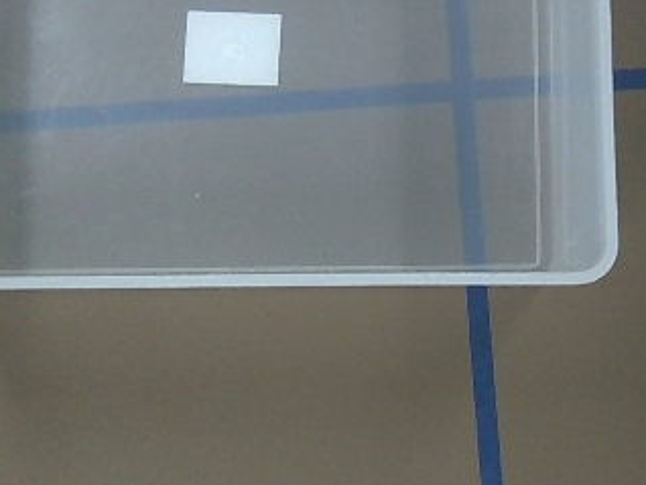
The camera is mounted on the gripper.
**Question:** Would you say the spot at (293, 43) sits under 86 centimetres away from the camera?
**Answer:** yes

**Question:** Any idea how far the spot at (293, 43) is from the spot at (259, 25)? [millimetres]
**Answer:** Best guess: 19 millimetres.

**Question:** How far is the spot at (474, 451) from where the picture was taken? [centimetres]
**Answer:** 42.6 centimetres, roughly.

